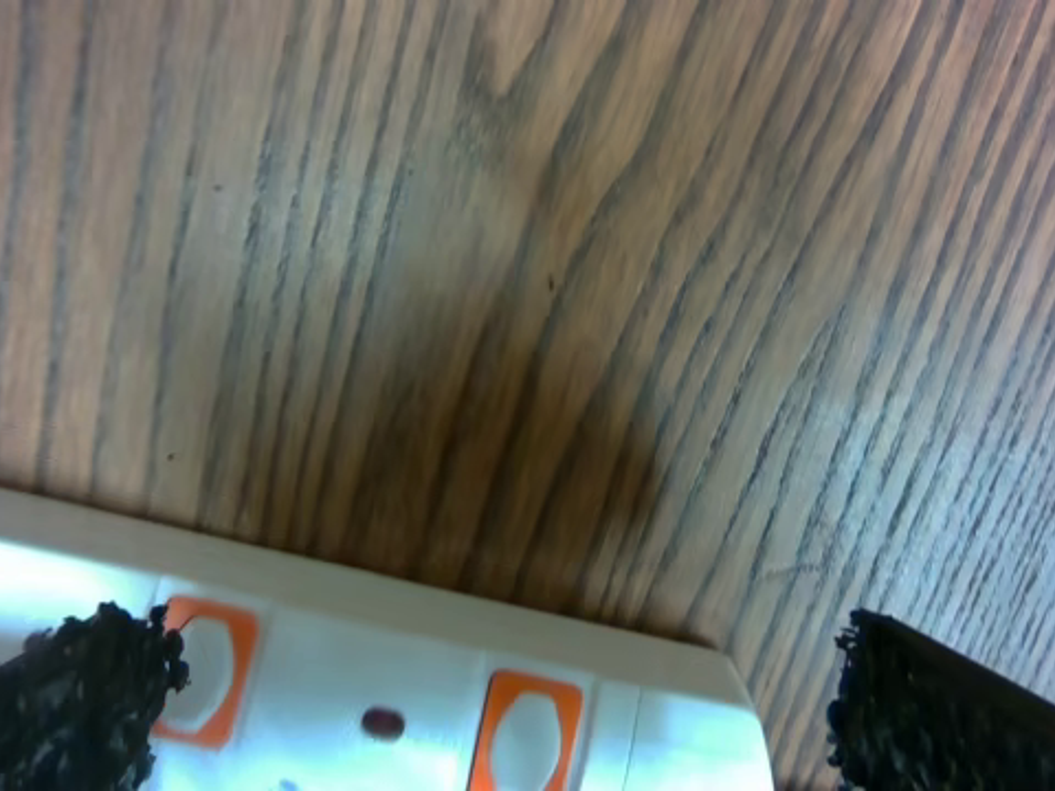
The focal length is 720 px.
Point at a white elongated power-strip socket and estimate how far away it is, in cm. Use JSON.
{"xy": [379, 682], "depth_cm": 11.4}
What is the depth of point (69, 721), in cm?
7.6
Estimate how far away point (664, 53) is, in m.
0.116
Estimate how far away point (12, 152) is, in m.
0.120
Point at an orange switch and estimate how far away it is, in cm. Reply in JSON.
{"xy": [530, 715], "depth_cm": 11.5}
